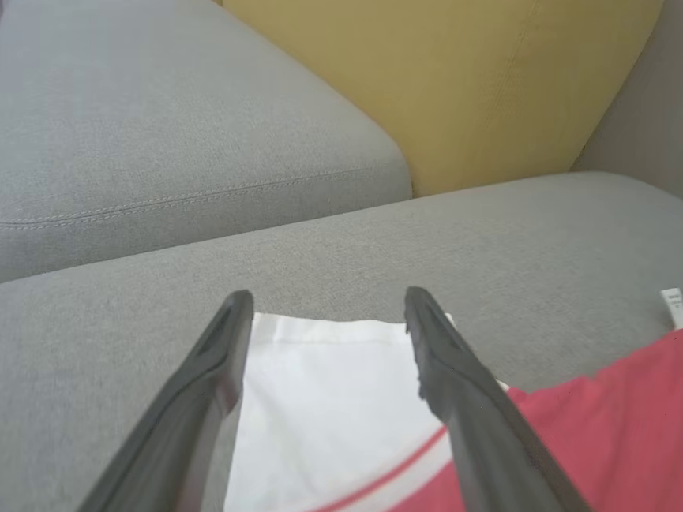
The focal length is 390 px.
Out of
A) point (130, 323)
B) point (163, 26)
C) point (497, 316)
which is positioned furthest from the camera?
point (163, 26)

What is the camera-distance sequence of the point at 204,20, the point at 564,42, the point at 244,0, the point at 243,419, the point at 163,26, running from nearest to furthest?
the point at 243,419, the point at 564,42, the point at 163,26, the point at 204,20, the point at 244,0

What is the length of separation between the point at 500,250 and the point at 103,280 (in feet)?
1.06

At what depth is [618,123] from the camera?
65.7cm

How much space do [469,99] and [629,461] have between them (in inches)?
18.14

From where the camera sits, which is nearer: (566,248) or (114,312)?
(114,312)

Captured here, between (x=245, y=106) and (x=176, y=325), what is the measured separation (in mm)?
392

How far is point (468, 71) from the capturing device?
0.52 metres

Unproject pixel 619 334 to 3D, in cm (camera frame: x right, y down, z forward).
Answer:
(20.4, 5.8, 28.5)

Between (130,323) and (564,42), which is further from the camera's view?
(564,42)

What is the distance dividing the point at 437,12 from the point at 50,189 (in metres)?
0.52

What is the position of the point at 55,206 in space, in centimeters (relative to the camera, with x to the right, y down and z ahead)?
(-27.9, -4.9, 36.2)

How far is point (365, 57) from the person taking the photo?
26.70 inches

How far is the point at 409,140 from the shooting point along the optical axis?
2.086 ft

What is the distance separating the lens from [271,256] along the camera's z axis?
307 mm

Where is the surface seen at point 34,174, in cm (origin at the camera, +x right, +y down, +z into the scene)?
(-31.3, -8.3, 37.5)

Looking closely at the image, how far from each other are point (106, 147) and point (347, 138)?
0.30m

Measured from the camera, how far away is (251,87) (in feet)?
1.91

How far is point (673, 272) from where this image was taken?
369mm

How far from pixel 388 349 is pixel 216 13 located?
106.3cm

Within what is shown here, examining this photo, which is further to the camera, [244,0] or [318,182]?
[244,0]

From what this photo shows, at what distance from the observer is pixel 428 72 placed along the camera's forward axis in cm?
57.1

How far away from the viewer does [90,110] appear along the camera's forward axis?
464 millimetres
